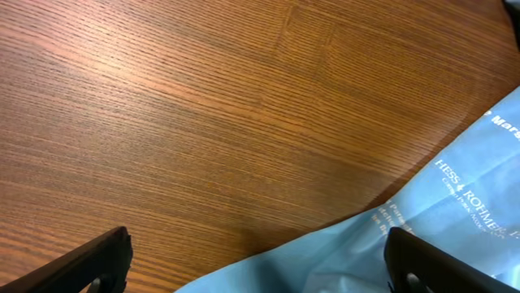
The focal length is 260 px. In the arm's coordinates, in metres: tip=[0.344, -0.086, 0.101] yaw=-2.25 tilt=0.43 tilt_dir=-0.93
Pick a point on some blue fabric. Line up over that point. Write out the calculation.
Blue fabric: at (456, 206)
Going straight down, the gripper lands at: (242, 184)
Gap right in the image ≈ 0.183 m
Gap up in the image ≈ -0.020 m
Image right, in the arm's axes = (cos(yaw), sin(yaw)) = (cos(-2.25), sin(-2.25)) = (-0.628, -0.778)
Image up, in the arm's axes = (-sin(yaw), cos(yaw)) = (0.778, -0.628)
Move = gap right * image right + gap up * image up = 0.183 * (-0.628, -0.778) + (-0.020) * (0.778, -0.628) = (-0.130, -0.130) m
Target = tip + move = (0.344, -0.086) + (-0.130, -0.130) = (0.214, -0.216) m
Length of the move = sqrt((-0.130)^2 + (-0.130)^2) = 0.184 m
Lined up before moving (within 0.02 m)? 0.184 >= 0.02, so no
